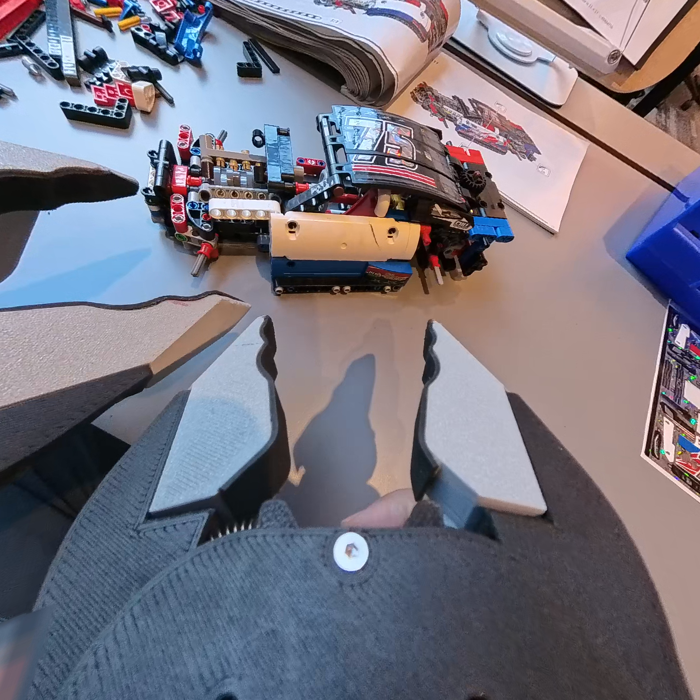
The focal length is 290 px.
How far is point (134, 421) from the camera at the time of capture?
0.510 feet

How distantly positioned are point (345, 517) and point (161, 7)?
463 millimetres

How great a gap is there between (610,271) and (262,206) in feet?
1.162

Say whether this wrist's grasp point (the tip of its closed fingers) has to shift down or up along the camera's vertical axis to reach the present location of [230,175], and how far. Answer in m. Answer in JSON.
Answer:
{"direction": "up", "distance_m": 0.094}

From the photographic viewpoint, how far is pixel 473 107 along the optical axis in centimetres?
35.2

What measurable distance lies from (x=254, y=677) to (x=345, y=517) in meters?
0.137

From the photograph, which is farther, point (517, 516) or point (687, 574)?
point (687, 574)

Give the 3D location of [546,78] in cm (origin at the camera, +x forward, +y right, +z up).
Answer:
(44.0, 29.4, 40.6)

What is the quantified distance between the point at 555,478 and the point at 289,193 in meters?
0.189

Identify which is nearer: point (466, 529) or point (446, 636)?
point (446, 636)

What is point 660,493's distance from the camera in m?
0.221

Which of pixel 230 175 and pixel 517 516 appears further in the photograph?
pixel 230 175

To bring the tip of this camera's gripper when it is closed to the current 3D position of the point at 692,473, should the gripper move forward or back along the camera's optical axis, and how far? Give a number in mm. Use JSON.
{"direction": "forward", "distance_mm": 84}

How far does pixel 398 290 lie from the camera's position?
0.748ft

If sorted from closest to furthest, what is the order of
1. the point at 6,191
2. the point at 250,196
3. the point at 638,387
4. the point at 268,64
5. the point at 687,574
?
the point at 6,191 < the point at 250,196 < the point at 687,574 < the point at 638,387 < the point at 268,64

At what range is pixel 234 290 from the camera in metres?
0.197

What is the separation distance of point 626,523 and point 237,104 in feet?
1.486

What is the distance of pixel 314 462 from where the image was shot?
0.560 ft

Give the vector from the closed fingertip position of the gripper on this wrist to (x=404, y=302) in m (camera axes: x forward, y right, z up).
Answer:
(0.076, 0.043, 0.023)

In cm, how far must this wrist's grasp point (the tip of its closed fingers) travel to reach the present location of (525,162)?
34.7

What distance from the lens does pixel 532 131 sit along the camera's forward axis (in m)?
0.371

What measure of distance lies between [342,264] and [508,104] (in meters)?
0.382

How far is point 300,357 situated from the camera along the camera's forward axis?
19.1 centimetres

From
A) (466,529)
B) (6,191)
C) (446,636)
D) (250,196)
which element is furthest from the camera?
(250,196)

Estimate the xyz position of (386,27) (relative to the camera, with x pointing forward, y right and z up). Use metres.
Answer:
(0.276, 0.034, 0.303)

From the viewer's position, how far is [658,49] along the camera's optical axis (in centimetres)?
33.6

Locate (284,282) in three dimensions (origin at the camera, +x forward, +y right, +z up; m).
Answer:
(0.196, -0.043, 0.045)
